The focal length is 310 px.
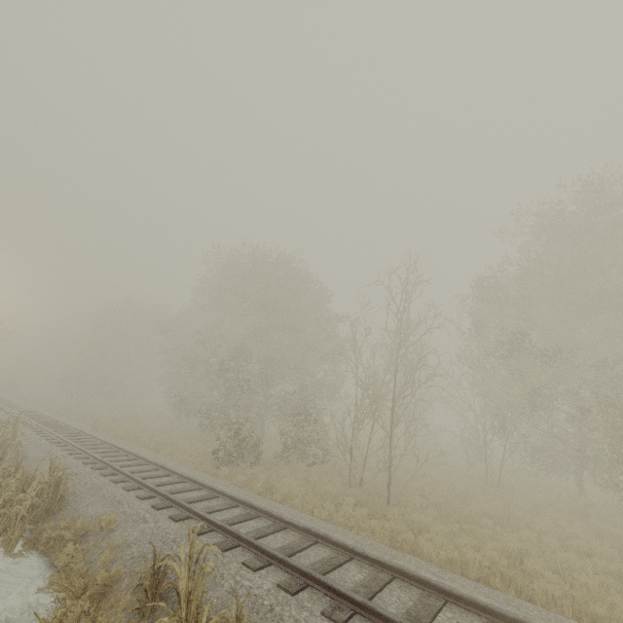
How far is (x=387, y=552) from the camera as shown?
7.68m

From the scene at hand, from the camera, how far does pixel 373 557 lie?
21.6 ft

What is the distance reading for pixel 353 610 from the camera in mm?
5082

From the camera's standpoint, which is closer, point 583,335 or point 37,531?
point 37,531

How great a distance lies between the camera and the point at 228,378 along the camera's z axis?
73.2ft

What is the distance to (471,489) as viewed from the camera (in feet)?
47.9

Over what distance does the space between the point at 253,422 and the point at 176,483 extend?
48.8 feet

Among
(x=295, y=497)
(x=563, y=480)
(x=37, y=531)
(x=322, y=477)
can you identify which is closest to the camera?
(x=37, y=531)

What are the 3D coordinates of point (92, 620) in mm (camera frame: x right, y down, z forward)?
(-3774, 5337, 5379)

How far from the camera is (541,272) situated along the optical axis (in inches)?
668

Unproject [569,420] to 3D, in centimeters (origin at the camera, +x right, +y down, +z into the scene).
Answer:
(1099, 462, 1325)

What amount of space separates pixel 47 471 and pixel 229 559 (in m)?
6.50

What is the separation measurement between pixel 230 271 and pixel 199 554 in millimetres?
23294

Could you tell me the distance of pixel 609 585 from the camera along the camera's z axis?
7.62 metres

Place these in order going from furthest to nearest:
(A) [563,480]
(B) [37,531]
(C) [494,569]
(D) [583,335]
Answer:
(A) [563,480] > (D) [583,335] > (B) [37,531] > (C) [494,569]

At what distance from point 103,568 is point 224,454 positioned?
8.92 m

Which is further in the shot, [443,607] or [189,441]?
[189,441]

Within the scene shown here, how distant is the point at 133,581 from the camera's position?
230 inches

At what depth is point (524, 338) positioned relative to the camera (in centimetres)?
1440

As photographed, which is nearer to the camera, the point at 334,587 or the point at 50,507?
the point at 334,587

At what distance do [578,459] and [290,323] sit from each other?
61.1ft

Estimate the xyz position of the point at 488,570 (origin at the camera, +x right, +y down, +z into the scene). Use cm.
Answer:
(413, 607, 729)
